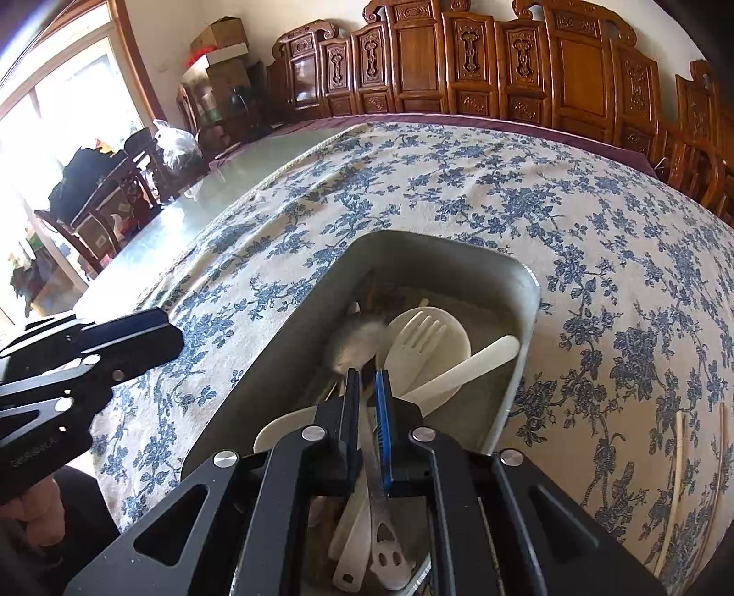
### So which is further, point (388, 217) or point (483, 446)?
Point (388, 217), it's more distant.

### Which is more close to camera, the blue-flowered cream tablecloth at (459, 193) or point (325, 100)?
Pretty sure it's the blue-flowered cream tablecloth at (459, 193).

### Checking: how far is point (402, 105) from my camera right now? Measure in inches. Round it.
It's 41 in away.

### What depth does the camera see point (397, 287) at? Measure in inches. Round it.
It's about 8 in away.

### Depth estimate for point (570, 217), please. Measure in inches. Round it.
Roughly 9 in from the viewpoint.

### How far is it from point (247, 498) over to the blue-flowered cream tablecloth at (459, 193)? Measure in inches. Round it.
They're about 13 in apart.

